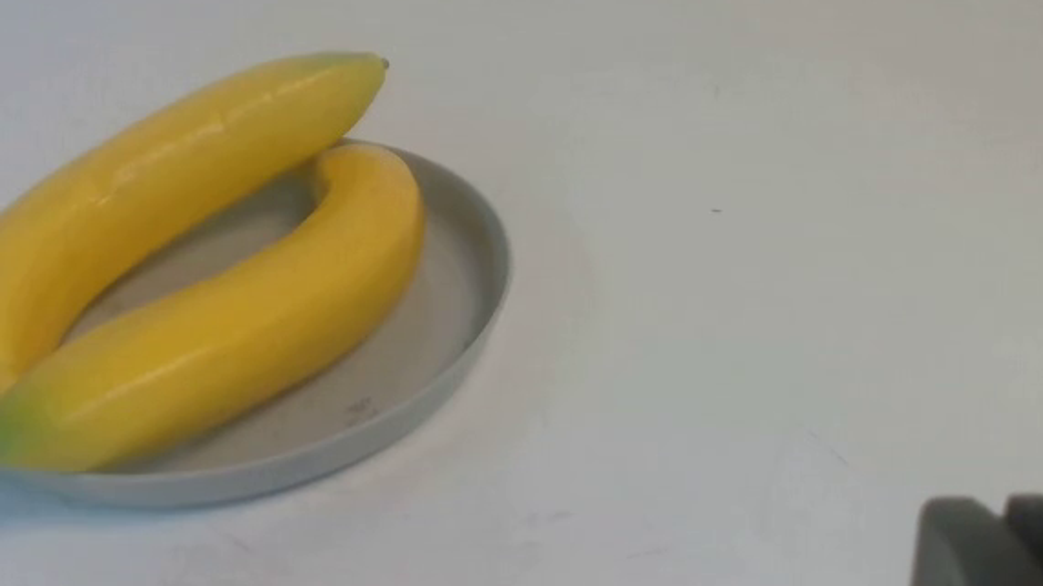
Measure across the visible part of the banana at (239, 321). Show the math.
Physical size: about 14.1 cm
Endpoints: (41, 468), (418, 191)
Size in the image = sqrt((418 - 41)^2 + (468 - 191)^2) = 468 px
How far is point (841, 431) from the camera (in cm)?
31.8
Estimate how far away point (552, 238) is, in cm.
39.3
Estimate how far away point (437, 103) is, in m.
0.466
